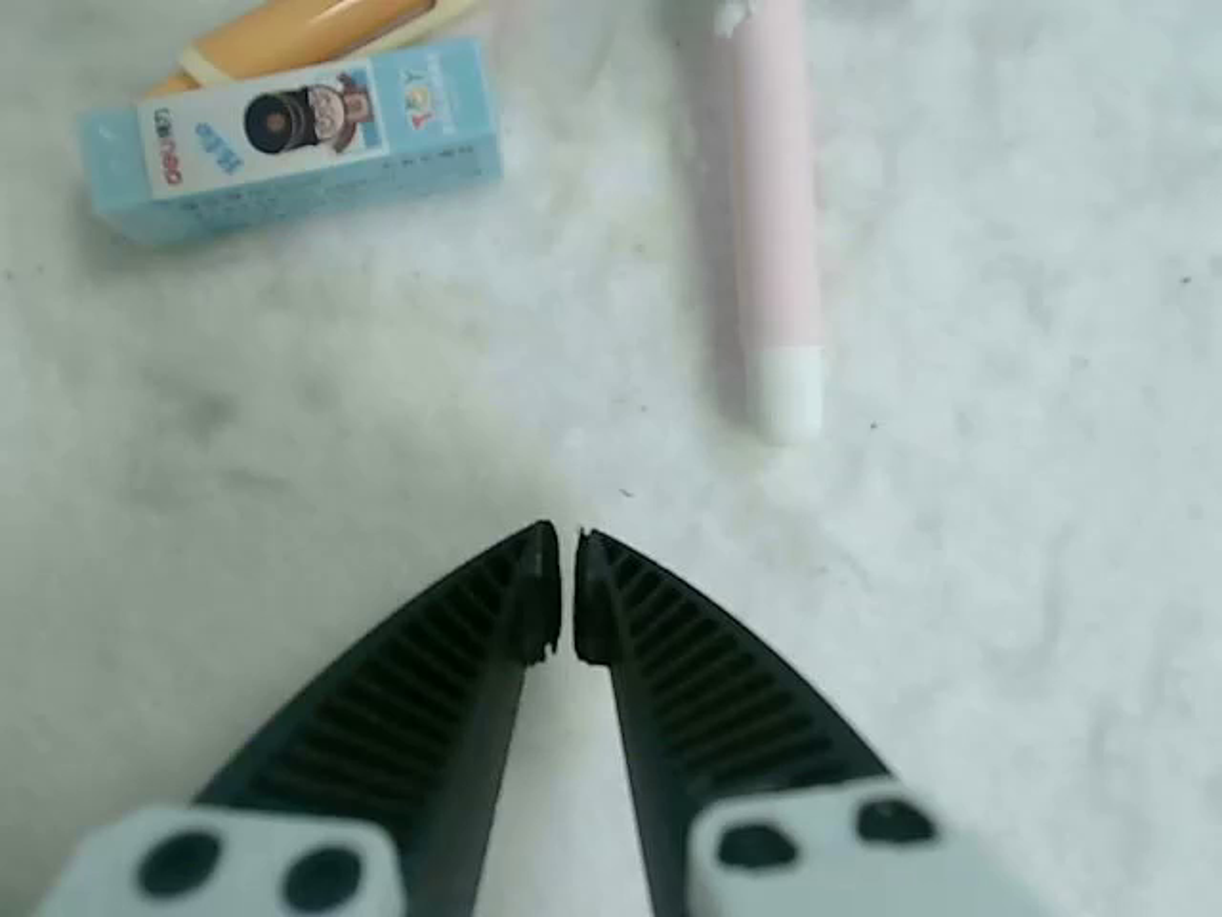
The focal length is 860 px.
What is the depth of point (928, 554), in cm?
17.8
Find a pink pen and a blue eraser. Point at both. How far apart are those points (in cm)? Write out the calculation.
Pink pen: pixel (778, 249), depth ≈ 16.5 cm
Blue eraser: pixel (325, 138), depth ≈ 15.2 cm
Gap across the image ≈ 8.3 cm
Depth gap = 16.5 - 15.2 = 1.3 cm
Distance = √(gap across the image² + depth gap²) = √(8.3² + 1.3²) = 8.4 cm
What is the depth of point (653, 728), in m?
0.099
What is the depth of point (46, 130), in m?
0.160
